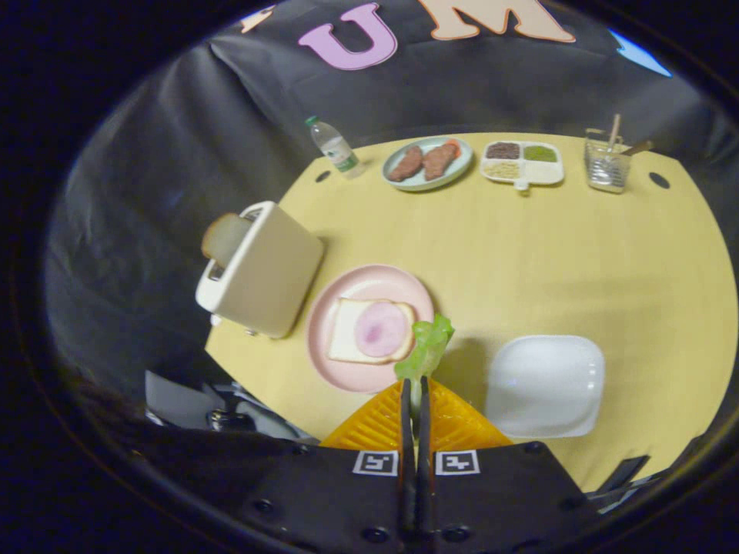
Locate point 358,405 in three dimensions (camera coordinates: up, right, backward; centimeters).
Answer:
(-21.0, -2.5, -32.2)

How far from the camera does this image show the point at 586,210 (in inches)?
11.12

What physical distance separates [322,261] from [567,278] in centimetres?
43.1

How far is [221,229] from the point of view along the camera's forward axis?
1.167ft

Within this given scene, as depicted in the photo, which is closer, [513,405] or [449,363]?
[513,405]

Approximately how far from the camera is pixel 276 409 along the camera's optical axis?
388 mm

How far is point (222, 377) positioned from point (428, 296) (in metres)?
0.964

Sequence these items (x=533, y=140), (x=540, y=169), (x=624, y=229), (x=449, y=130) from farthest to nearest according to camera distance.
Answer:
(x=449, y=130) > (x=533, y=140) > (x=540, y=169) > (x=624, y=229)

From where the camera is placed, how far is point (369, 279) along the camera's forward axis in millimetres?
407

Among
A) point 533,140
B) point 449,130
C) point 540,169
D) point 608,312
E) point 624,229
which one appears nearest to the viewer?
point 608,312

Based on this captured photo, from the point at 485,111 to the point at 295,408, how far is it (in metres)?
0.883

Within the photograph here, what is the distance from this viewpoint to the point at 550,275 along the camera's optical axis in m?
0.273

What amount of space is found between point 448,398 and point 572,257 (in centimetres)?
30.5

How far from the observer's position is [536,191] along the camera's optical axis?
348 mm

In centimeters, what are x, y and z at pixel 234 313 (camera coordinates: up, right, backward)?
(-6.2, -21.9, -35.9)

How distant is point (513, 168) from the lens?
1.242ft

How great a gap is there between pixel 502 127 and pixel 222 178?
3.035 feet

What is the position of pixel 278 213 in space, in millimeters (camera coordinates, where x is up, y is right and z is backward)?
(123, -160, -403)

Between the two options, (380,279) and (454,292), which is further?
(380,279)

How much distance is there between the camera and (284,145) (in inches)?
32.53

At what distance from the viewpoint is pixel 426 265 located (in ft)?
1.240

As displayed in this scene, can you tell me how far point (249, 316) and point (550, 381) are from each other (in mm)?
444
